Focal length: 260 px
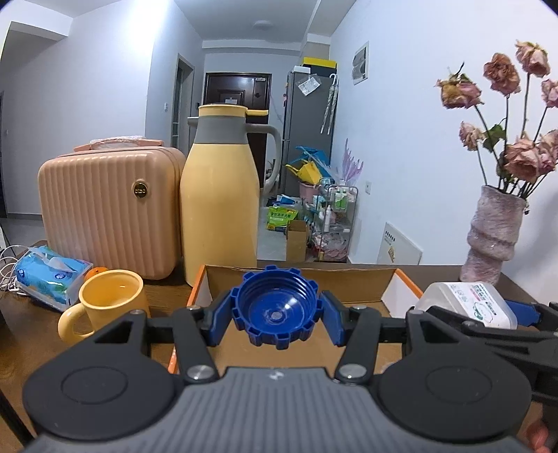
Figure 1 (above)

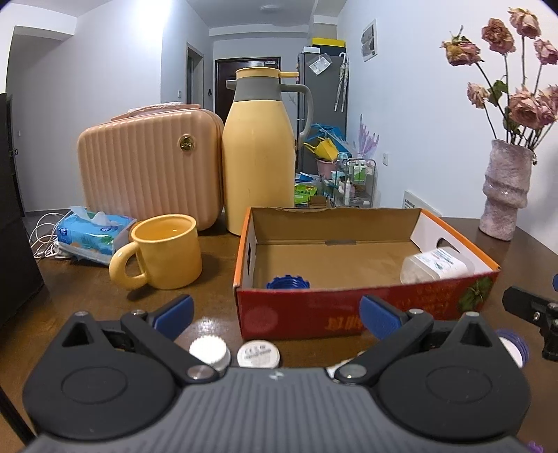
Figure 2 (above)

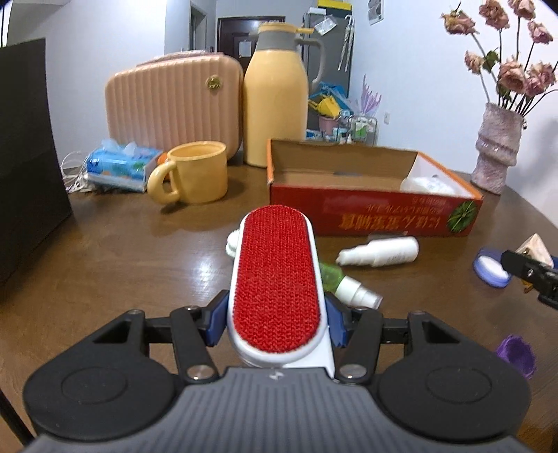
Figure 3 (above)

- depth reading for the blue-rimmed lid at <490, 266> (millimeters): 277
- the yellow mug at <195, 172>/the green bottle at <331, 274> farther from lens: yellow mug
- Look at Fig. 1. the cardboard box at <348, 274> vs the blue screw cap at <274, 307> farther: cardboard box
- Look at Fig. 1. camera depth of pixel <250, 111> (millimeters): 392
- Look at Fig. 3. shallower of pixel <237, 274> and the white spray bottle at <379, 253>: pixel <237, 274>
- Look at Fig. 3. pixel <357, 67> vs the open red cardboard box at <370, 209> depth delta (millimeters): 1999
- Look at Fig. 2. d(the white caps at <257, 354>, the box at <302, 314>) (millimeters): 59
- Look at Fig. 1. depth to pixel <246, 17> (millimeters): 2704
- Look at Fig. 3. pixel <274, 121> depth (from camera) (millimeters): 494
